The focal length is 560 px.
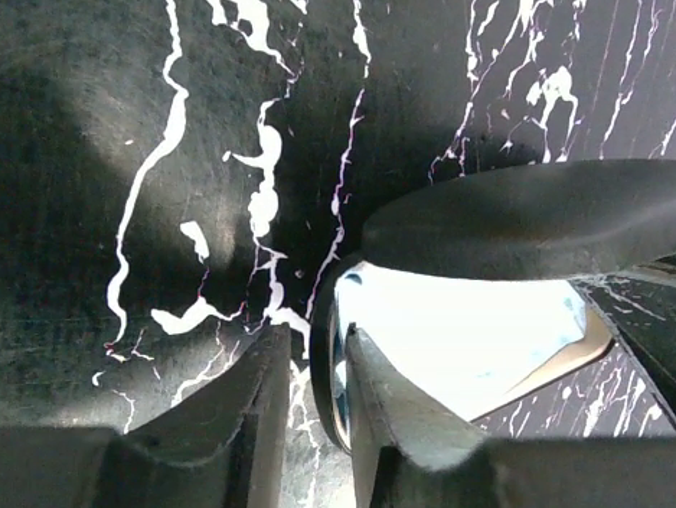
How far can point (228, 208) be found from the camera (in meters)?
0.142

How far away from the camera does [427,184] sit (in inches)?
7.08

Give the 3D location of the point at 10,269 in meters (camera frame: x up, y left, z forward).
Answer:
(-0.003, 0.069, 0.116)

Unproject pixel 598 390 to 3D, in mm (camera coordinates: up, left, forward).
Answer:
(-71, -136, 292)

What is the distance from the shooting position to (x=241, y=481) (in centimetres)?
6.5

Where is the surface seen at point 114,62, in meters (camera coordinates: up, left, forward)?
(0.040, 0.047, 0.117)

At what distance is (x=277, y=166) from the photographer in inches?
5.78

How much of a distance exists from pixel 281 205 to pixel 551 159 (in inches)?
4.57

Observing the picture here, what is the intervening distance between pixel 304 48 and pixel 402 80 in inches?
1.34

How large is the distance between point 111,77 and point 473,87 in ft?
0.363

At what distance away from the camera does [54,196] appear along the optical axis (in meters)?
0.117

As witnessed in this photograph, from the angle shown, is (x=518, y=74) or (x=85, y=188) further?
(x=518, y=74)

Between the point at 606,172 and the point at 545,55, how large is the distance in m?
0.054

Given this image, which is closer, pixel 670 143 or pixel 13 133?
pixel 13 133

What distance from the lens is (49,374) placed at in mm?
127

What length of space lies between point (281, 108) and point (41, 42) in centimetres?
5.6

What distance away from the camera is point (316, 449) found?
184 millimetres

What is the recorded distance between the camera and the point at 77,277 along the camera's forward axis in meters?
0.125

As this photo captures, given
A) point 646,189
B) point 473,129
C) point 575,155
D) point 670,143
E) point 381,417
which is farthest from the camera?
point 670,143

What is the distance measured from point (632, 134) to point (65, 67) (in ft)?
0.730

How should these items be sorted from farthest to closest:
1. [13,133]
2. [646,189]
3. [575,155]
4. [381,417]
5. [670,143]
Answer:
[670,143], [575,155], [646,189], [13,133], [381,417]

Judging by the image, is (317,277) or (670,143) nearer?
(317,277)

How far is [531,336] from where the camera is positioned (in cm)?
20.3
